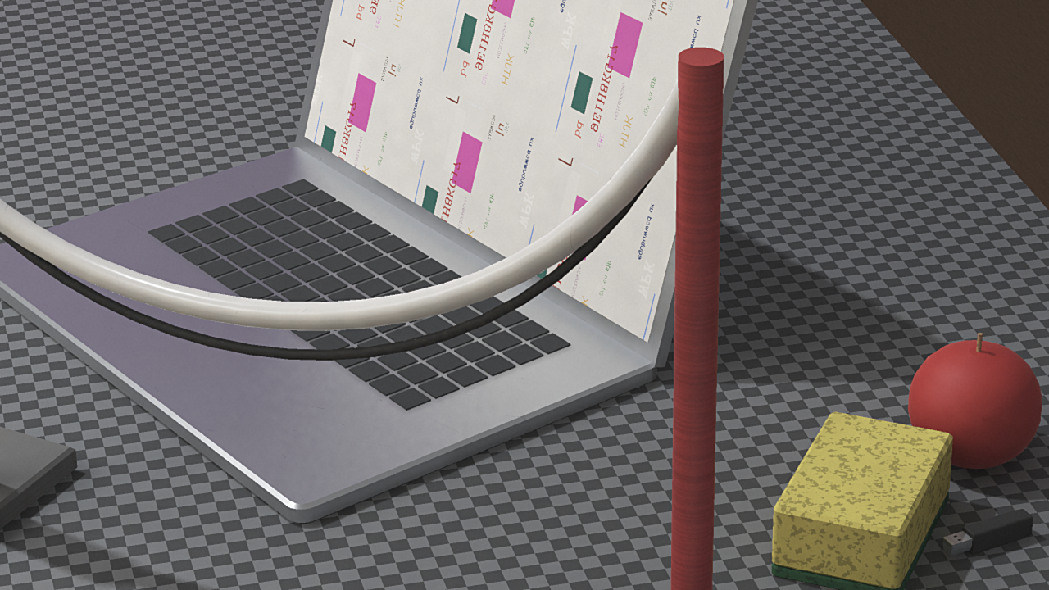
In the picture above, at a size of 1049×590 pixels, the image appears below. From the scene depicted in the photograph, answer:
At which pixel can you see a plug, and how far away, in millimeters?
(990, 533), 1437 millimeters

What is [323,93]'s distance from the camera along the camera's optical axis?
1.806 m

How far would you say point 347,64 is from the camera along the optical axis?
1.786m

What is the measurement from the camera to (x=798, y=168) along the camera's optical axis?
182.1 cm

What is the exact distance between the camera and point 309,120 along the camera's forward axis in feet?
5.963

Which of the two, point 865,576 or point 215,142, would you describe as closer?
point 865,576

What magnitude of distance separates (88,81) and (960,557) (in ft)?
2.523

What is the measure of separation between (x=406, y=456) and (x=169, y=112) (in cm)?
48.0

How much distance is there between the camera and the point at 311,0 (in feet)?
6.780

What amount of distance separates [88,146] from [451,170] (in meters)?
0.279

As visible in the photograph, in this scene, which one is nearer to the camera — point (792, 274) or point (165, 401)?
point (165, 401)

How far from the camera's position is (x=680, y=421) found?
123.0 cm

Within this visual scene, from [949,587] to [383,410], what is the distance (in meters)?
0.320

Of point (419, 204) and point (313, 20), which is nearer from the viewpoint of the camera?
point (419, 204)

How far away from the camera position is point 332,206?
5.753 ft

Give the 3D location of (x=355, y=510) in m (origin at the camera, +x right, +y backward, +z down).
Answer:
(-0.086, -1.483, 0.109)

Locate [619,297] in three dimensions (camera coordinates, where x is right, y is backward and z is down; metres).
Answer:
(0.052, -1.605, 0.001)

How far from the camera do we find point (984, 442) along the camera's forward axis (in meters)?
1.477
